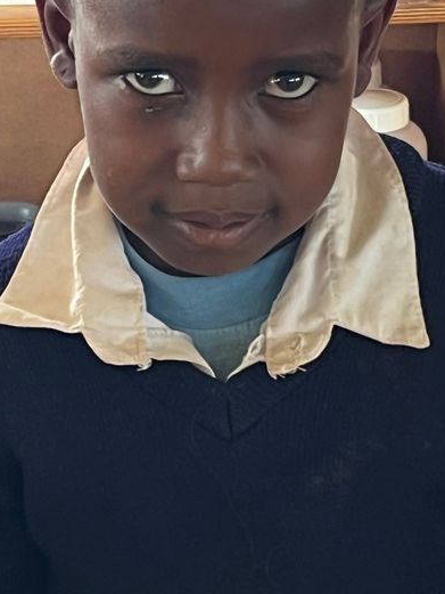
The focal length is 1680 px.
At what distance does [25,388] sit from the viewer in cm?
96

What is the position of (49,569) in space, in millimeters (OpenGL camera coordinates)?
(-105, -165, -1013)

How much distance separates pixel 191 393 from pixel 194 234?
0.16 metres

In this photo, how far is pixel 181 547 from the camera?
37.8 inches

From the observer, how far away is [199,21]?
73 centimetres

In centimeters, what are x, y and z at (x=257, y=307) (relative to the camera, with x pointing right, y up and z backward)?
(2, -1, -94)

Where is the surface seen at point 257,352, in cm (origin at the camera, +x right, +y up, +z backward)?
(2, -3, -92)

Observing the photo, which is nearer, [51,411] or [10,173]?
[51,411]

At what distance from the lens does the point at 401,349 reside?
923 mm

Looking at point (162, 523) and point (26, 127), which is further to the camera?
point (26, 127)

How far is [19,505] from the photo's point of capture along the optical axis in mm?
999

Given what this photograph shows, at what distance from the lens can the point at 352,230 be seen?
93 cm

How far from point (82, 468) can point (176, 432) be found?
59 millimetres

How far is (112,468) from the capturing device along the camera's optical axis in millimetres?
949

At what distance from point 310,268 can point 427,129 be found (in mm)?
891

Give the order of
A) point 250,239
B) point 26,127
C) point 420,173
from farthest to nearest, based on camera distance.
point 26,127
point 420,173
point 250,239

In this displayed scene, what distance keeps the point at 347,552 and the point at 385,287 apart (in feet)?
0.50

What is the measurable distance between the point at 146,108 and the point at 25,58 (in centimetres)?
105

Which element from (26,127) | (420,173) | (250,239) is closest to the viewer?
(250,239)

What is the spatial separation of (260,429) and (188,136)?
0.74ft

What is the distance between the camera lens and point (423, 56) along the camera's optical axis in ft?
5.86

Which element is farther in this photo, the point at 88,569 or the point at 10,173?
the point at 10,173

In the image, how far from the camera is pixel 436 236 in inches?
36.7
